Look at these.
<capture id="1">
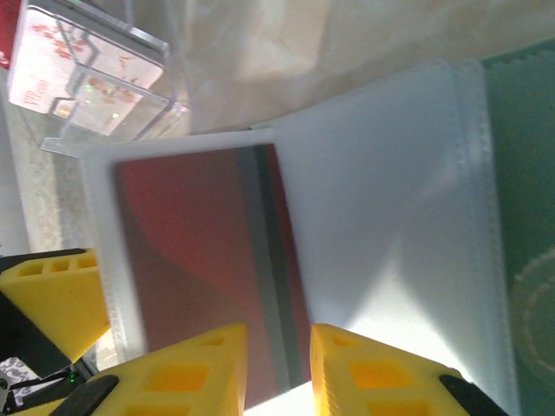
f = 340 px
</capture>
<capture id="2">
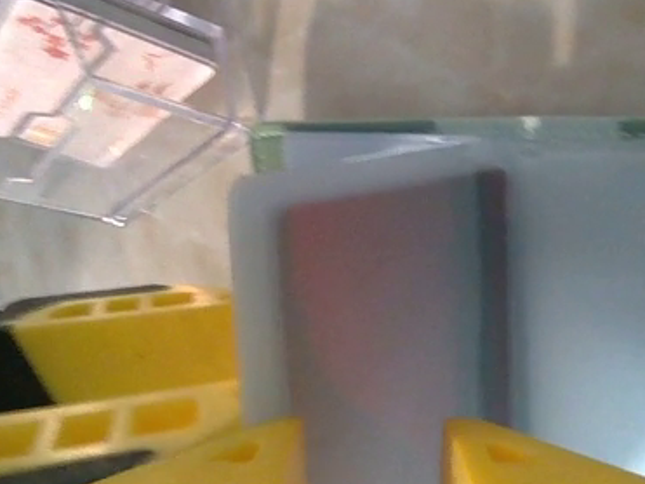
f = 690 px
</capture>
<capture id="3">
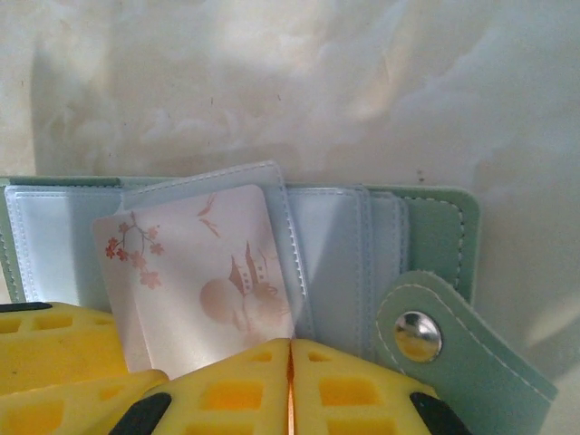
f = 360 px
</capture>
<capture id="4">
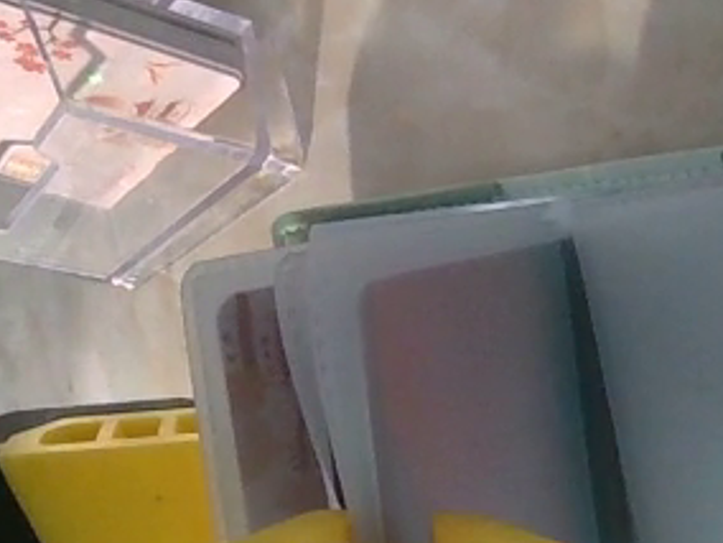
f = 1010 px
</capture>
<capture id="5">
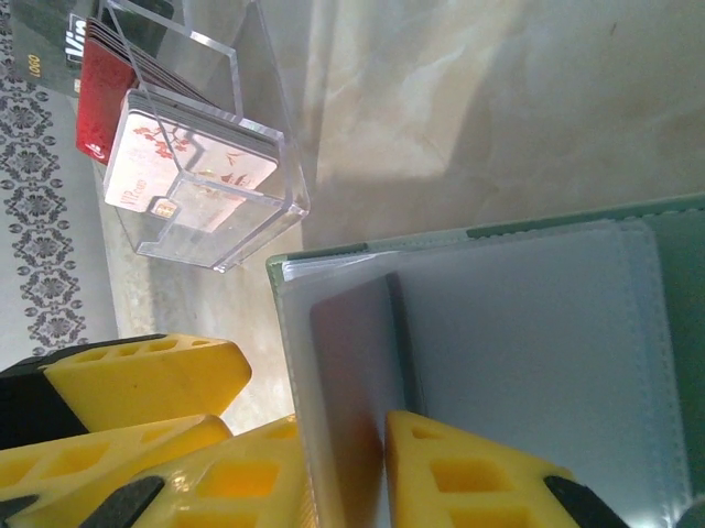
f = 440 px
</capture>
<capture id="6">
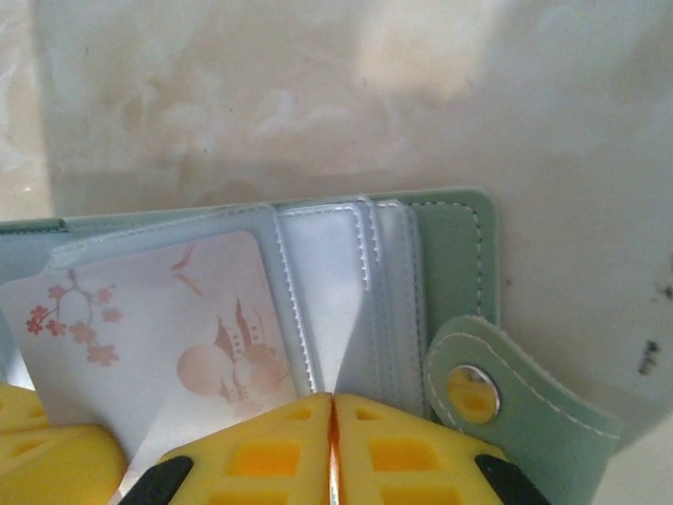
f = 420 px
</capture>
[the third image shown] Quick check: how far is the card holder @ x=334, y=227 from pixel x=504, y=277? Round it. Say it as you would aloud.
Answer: Four centimetres.
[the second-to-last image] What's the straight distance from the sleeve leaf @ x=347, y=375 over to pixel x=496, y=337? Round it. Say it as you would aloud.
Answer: Four centimetres.
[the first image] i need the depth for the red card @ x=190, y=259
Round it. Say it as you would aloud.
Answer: Ten centimetres.
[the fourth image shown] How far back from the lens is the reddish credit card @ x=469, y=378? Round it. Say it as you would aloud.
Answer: Eleven centimetres.
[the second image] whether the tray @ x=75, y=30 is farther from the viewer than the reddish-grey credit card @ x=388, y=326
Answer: Yes.
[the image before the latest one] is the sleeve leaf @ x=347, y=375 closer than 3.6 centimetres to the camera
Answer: No.
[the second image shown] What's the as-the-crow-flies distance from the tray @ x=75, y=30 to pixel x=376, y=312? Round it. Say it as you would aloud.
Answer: Twelve centimetres.
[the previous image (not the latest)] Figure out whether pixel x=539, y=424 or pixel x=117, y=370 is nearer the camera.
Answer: Pixel x=539, y=424.
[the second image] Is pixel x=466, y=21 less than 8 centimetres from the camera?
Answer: No.
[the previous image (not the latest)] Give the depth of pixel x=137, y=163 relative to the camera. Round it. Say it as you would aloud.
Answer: Seventeen centimetres.
